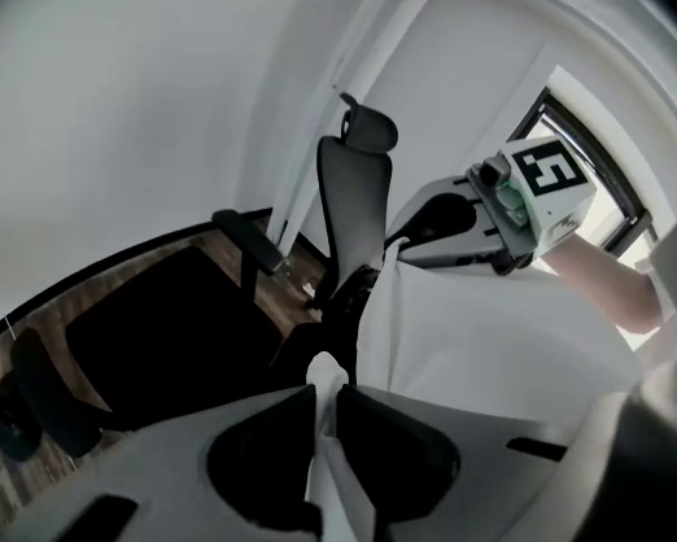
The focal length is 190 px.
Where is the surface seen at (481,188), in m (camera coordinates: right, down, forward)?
(0.137, -0.081, 0.161)

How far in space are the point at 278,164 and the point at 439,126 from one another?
1095 millimetres

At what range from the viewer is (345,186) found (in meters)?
0.599

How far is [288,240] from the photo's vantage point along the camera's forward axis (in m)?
1.401

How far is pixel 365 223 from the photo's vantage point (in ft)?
2.523

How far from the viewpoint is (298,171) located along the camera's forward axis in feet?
3.623

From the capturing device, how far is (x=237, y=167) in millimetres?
1120

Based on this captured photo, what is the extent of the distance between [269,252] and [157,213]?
0.946m

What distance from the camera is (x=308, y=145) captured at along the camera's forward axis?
1008 millimetres

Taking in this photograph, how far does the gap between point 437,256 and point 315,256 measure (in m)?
1.486

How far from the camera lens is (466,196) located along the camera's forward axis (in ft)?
0.556

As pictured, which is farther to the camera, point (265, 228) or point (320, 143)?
point (265, 228)

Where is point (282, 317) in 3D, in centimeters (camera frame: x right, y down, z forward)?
(-35.5, 28.9, 117.8)

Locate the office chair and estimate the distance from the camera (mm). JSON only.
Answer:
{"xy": [350, 206], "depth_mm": 652}

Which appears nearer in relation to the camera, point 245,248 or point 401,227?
point 401,227

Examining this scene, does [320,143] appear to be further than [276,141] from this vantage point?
No

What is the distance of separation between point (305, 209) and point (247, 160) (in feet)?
1.690

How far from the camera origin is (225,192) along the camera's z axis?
1.173m
